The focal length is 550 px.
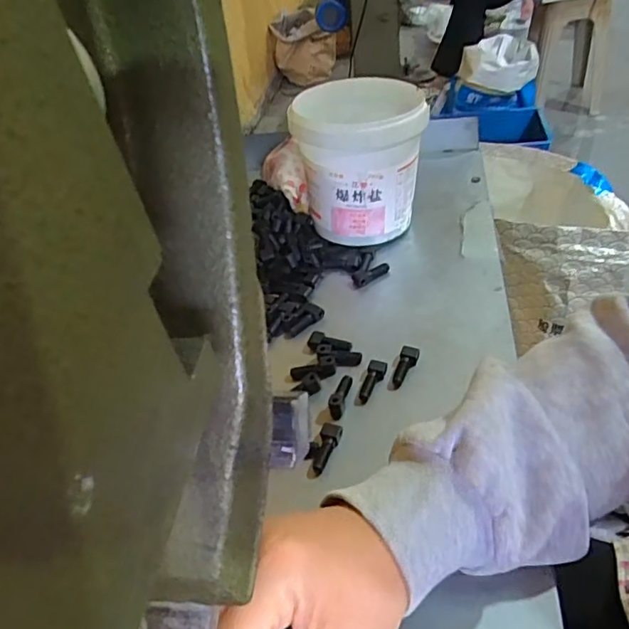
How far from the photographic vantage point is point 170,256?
147 mm

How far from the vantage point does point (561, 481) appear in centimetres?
27.4

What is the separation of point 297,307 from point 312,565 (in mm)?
274

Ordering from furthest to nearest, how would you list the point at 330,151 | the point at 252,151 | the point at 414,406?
the point at 252,151 > the point at 330,151 > the point at 414,406

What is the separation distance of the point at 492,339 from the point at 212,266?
1.113 ft

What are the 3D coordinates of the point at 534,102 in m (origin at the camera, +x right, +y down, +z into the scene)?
(0.837, -0.807, 2.083)

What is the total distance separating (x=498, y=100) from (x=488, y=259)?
5.814 ft

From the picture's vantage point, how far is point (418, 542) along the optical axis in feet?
0.832

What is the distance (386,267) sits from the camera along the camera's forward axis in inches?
20.18

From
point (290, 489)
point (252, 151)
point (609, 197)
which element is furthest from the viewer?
point (609, 197)

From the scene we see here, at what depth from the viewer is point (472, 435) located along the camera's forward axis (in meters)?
0.277

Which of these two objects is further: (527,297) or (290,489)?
(527,297)

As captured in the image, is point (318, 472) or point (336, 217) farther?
point (336, 217)

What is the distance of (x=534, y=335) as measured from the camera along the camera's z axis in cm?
73.9

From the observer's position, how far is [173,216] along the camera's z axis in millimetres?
146

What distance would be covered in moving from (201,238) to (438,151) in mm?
563

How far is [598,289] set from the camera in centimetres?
67.7

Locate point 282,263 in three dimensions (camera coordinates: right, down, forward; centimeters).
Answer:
(-3.1, -4.8, 51.9)

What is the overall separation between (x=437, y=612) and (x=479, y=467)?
0.093 meters

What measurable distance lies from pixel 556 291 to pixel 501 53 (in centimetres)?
172.0

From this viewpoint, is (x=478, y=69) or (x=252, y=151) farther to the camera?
(x=478, y=69)

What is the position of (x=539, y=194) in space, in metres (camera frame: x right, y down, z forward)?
(0.391, -0.208, 0.951)

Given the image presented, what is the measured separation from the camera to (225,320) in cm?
14.6
